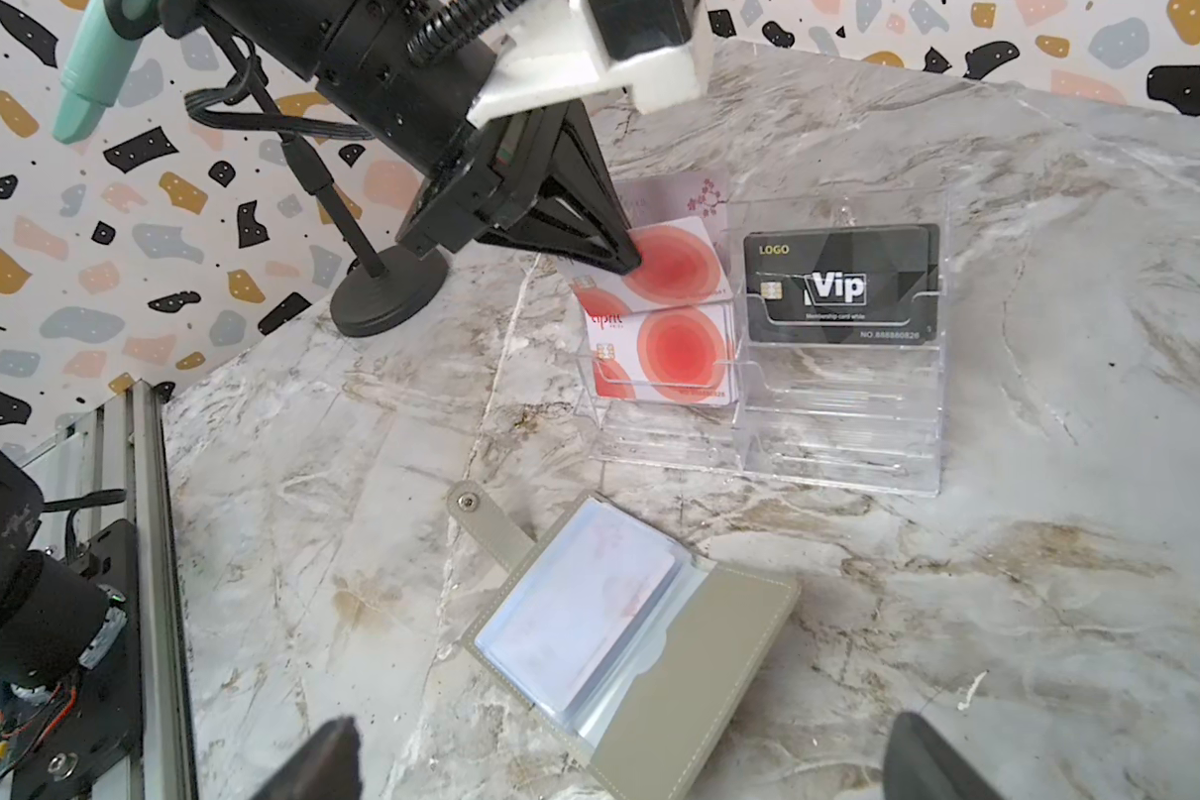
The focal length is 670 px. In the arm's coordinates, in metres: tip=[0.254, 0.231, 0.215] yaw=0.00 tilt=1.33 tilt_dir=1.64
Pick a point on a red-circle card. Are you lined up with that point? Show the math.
Red-circle card: at (671, 261)
Where the gripper would land if it went straight down: below the picture
Error right in the picture ≈ -0.002 m
Error up in the picture ≈ 0.256 m
Picture right, in the arm's axes = (cos(yaw), sin(yaw)) = (cos(0.00), sin(0.00)) = (1.000, 0.000)
Picture up, in the arm's axes = (-sin(yaw), cos(yaw)) = (0.000, 1.000)
Move = error right * picture right + error up * picture up = -0.002 * (1.000, 0.000) + 0.256 * (0.000, 1.000) = (-0.002, 0.256) m
Goal = tip + move = (0.254, 0.231) + (-0.002, 0.256) = (0.252, 0.487) m
Length of the move = sqrt((-0.002)^2 + 0.256^2) = 0.256 m
Lined up (within 0.02 m)? 0.256 >= 0.02, so no
